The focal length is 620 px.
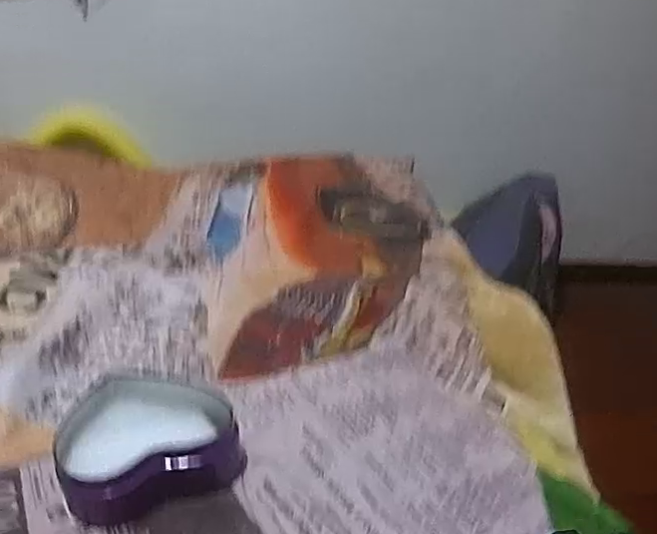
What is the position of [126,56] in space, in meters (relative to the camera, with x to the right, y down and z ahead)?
(-0.470, -0.522, 1.375)

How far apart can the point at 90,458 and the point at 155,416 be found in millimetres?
51

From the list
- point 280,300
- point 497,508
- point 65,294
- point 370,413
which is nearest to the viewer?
point 497,508

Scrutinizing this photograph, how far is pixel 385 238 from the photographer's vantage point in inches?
28.37

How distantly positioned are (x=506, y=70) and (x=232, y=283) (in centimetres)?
130.1

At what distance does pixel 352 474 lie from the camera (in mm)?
317

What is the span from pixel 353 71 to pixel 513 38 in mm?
443

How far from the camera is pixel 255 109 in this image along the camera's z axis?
148.9 centimetres

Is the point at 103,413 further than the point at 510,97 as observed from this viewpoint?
No

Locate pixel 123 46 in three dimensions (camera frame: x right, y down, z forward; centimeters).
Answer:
(-47.5, -54.6, 136.4)

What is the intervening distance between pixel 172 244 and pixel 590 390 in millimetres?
1127

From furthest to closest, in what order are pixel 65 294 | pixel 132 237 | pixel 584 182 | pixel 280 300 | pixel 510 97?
pixel 584 182
pixel 510 97
pixel 132 237
pixel 280 300
pixel 65 294

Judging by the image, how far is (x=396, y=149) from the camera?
5.235ft

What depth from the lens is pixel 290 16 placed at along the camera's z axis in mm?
1404

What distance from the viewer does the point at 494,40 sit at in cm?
149.9

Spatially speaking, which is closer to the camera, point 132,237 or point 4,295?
point 4,295

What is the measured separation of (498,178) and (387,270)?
1146mm

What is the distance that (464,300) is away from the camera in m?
0.569

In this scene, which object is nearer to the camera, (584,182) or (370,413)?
(370,413)

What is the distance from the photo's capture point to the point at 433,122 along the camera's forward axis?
62.01 inches

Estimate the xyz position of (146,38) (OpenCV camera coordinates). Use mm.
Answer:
(-419, -561, 1368)

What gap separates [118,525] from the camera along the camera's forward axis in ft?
0.910

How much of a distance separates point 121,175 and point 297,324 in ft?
1.802
